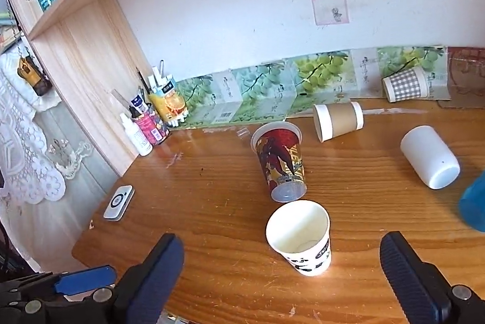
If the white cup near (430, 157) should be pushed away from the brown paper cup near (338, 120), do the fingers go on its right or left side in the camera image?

left

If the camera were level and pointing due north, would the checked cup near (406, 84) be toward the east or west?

east

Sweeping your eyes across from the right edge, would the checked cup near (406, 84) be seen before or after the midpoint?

before

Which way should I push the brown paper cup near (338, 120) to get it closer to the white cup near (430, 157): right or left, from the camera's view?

right

